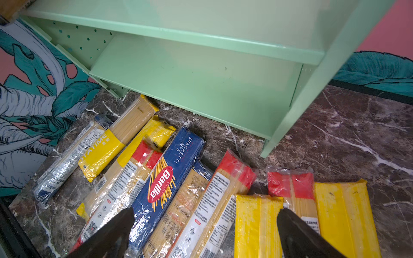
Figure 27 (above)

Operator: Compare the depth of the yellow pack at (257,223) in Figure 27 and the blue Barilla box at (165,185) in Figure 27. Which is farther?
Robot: the blue Barilla box
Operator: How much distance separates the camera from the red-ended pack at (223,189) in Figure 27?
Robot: approximately 30.1 centimeters
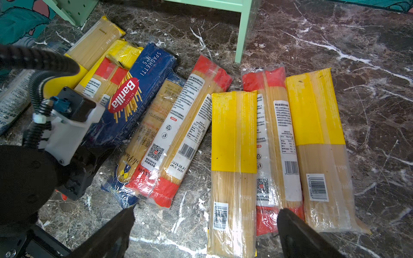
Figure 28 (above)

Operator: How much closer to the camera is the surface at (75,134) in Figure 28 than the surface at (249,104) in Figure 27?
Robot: 6.8 centimeters
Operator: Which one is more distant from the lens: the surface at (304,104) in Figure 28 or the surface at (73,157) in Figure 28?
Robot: the surface at (304,104) in Figure 28
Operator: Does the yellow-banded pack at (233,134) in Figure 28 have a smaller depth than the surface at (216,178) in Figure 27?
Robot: yes
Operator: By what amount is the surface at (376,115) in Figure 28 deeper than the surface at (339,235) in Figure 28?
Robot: approximately 4.2 centimeters
